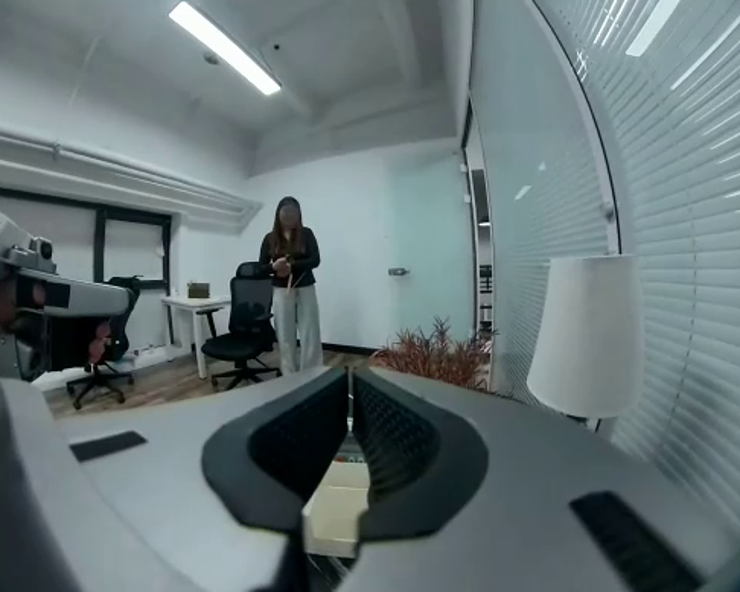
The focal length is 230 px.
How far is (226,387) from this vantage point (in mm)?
1921

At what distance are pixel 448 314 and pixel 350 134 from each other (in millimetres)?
2503

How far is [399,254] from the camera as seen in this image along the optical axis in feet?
8.207

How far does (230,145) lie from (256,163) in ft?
1.641

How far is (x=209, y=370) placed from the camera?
219.5 centimetres

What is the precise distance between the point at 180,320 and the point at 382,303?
2.519 metres

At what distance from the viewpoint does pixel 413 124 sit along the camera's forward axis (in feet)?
7.461

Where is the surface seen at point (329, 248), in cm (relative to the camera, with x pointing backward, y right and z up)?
(-275.6, -49.4, 57.5)

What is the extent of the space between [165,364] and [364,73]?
4.309m

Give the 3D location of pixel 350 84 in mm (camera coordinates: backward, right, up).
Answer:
(-2233, -204, 2731)

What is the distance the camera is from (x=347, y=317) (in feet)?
9.179

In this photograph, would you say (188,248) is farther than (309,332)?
Yes

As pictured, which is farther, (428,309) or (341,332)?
(341,332)

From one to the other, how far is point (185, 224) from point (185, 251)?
350 mm

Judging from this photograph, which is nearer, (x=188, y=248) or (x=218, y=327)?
(x=188, y=248)

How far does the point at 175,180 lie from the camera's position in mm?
1776

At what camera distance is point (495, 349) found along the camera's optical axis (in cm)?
139.7

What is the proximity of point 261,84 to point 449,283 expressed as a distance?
108.69 inches

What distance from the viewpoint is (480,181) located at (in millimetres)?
2146

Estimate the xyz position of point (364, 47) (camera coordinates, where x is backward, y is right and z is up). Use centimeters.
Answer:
(-165.5, -0.1, 268.6)

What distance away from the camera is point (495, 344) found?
1.402 m
